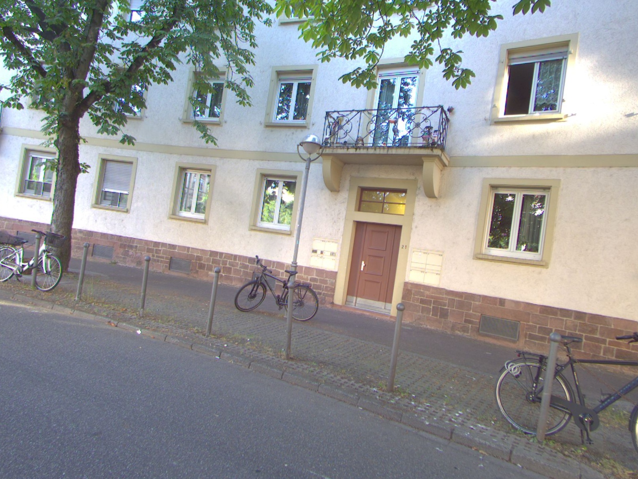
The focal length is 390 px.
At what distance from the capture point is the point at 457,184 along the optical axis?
9.35 meters

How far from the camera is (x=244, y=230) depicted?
1184 centimetres

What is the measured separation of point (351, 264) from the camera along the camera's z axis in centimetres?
1064

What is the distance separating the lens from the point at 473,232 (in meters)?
9.04

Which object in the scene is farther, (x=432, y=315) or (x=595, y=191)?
(x=432, y=315)

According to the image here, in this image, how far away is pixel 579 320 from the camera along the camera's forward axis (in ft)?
25.4

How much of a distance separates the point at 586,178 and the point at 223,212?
9.33m

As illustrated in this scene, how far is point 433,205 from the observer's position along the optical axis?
9563 millimetres

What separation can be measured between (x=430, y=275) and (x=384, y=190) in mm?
2485

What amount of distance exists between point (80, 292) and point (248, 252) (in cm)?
508

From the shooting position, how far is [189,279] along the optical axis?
11999 mm

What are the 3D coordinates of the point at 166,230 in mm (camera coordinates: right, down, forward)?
(-4933, -277, 12745)

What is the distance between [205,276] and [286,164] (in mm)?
4128

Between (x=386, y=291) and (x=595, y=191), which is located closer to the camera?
(x=595, y=191)

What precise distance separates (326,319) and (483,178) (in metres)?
4.71

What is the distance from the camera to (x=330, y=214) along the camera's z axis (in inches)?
427

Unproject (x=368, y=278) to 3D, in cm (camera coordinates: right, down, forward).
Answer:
(132, 99, 1041)

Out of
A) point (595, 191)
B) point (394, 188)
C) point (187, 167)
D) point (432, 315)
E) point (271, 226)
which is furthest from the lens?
point (187, 167)

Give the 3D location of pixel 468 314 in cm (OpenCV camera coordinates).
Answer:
(336, 163, 883)

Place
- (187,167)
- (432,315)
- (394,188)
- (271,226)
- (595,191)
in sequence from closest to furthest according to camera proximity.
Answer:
(595,191) → (432,315) → (394,188) → (271,226) → (187,167)

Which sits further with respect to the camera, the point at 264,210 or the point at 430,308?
the point at 264,210

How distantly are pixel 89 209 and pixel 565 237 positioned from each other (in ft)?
45.7

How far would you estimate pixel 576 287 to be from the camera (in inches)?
310
